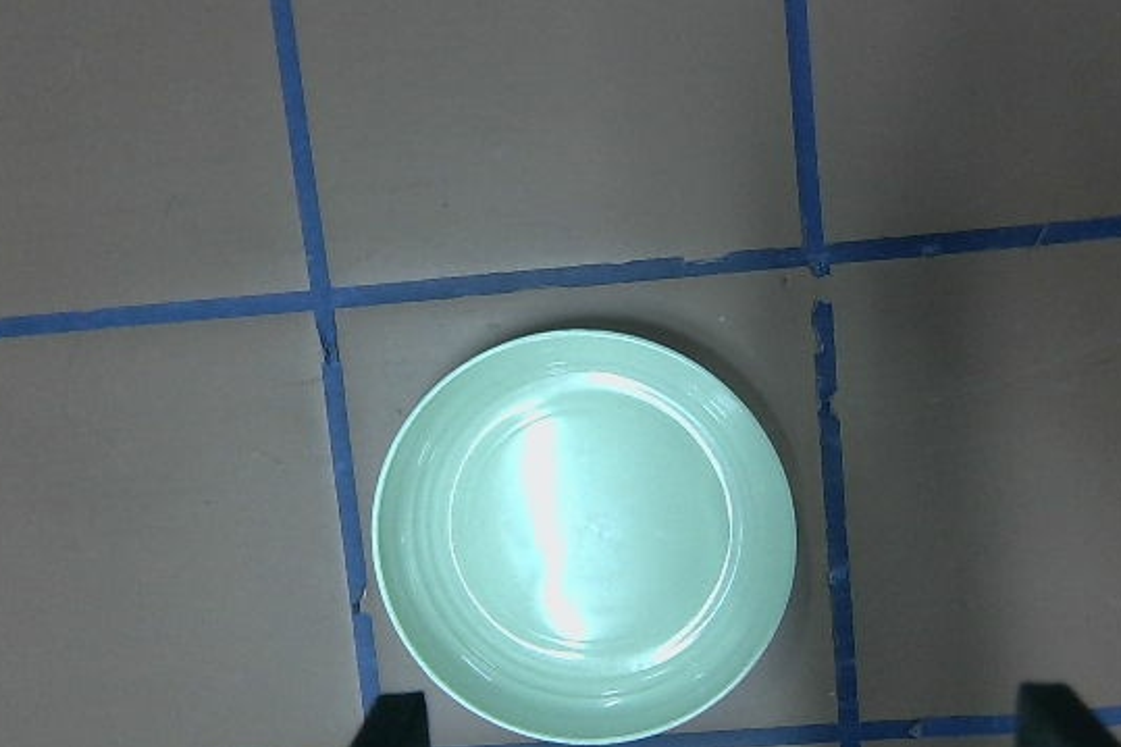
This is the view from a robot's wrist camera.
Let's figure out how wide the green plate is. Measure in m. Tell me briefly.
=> I'd put it at 0.207 m.
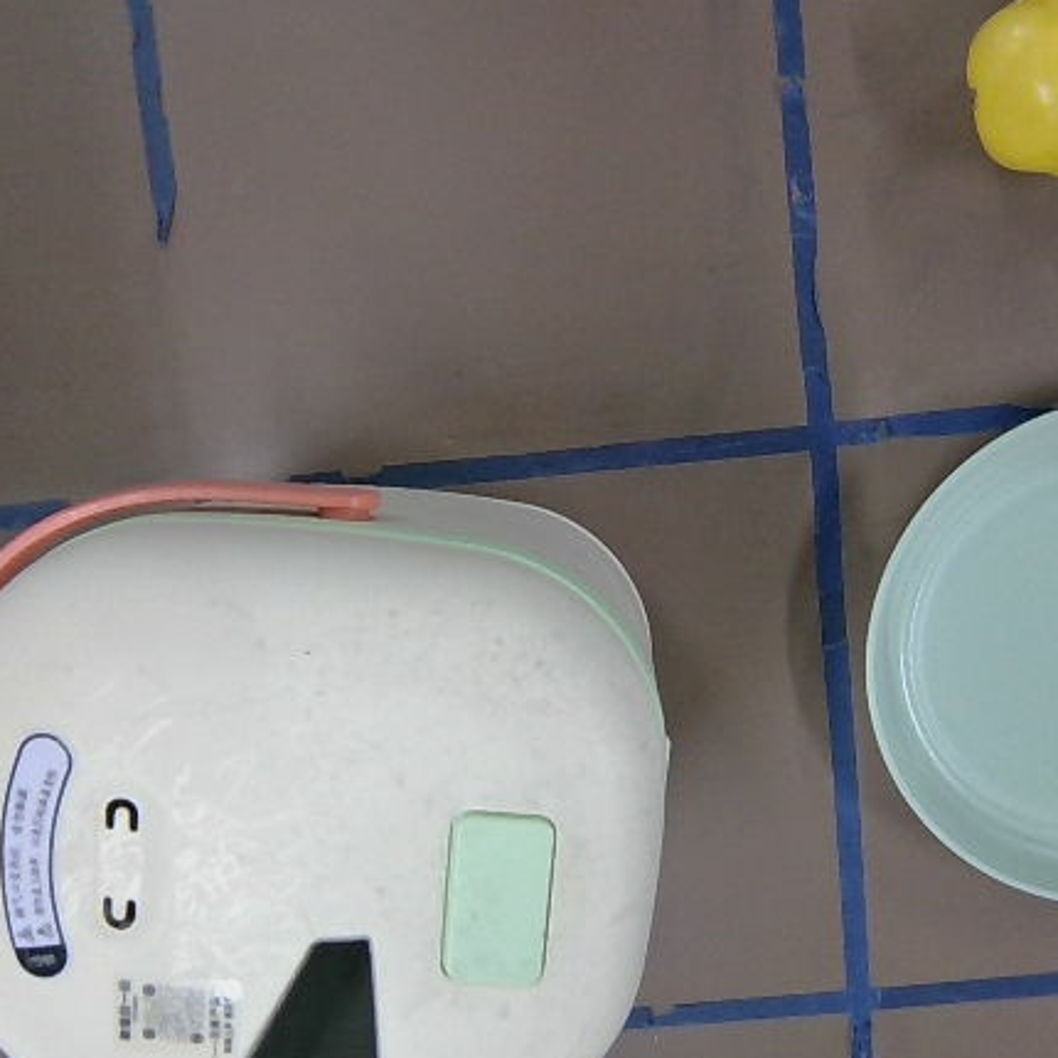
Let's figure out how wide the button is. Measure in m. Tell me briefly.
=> I'd put it at 0.026 m.
